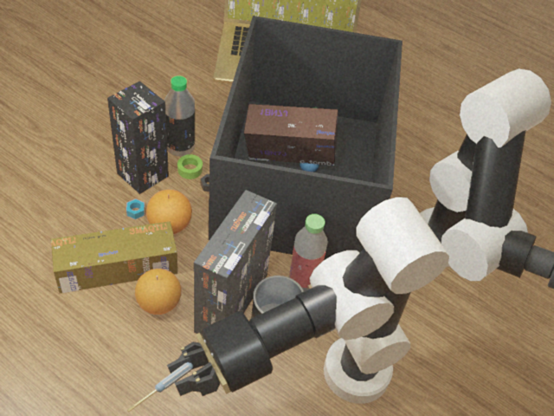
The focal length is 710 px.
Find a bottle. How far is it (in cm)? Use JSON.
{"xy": [308, 250], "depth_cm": 117.3}
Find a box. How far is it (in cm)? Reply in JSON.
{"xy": [234, 261], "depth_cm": 104.4}
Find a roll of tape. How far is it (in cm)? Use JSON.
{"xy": [190, 161], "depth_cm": 143.2}
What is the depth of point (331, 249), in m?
1.284
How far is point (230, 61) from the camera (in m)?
1.638
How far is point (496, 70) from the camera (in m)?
1.721
